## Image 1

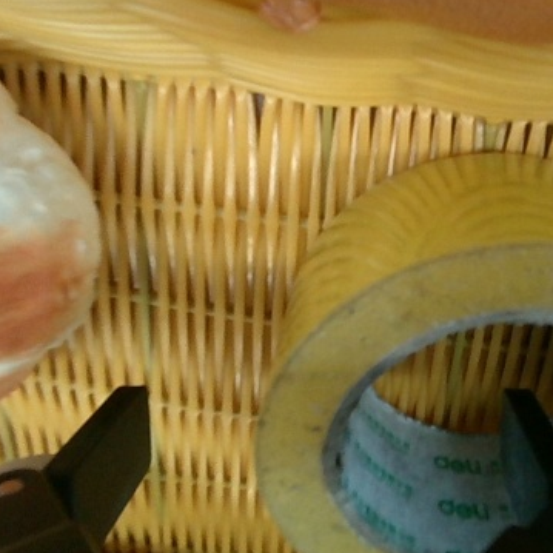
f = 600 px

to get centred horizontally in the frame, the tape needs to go left.
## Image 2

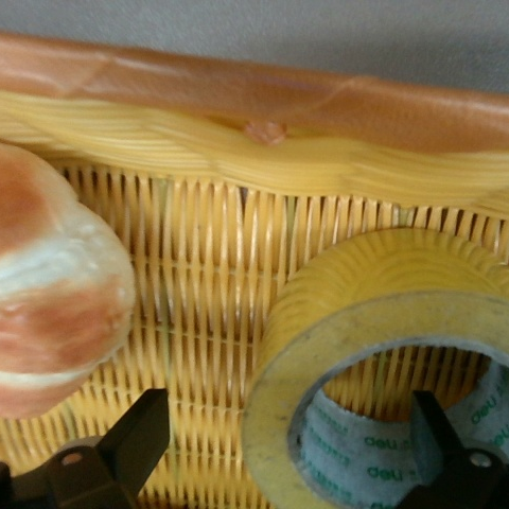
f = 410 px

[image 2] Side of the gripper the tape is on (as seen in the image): right
